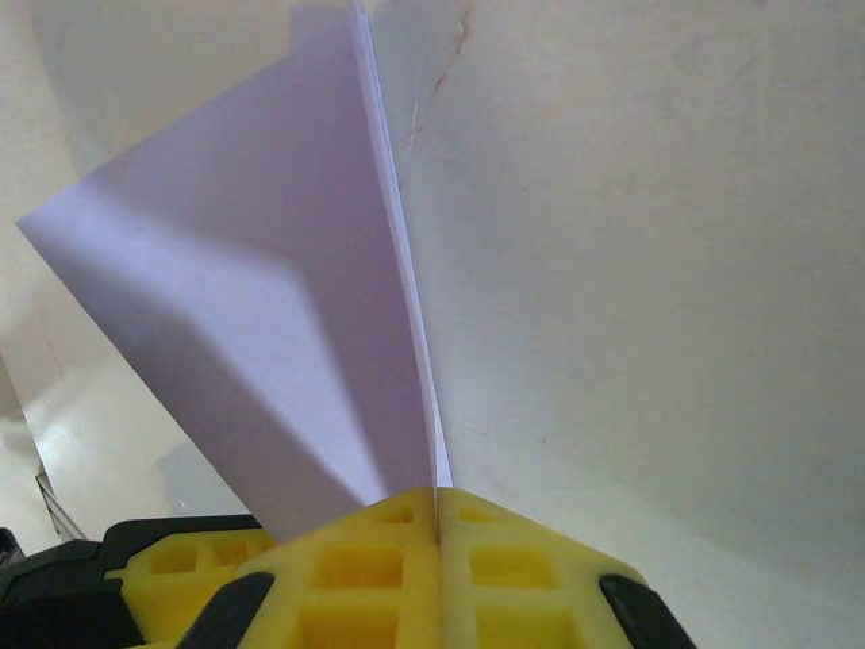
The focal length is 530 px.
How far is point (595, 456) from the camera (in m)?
0.097
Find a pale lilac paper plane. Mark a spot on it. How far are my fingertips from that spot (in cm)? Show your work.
Where the fingertips would meet: pixel (437, 514), depth ≈ 9.4 cm
Pale lilac paper plane: pixel (226, 249), depth ≈ 12.3 cm
Forward = object depth − fingertip depth = 12.3 − 9.4 = 2.9 cm
Right of the fingertips ≈ -4.9 cm
Down from the fingertips ≈ -5.1 cm
Distance = √(forward² + right² + down²) = √(2.9² + (-4.9)² + (-5.1)²) = 7.6 cm
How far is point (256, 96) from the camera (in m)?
0.117
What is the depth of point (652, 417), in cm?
8.7
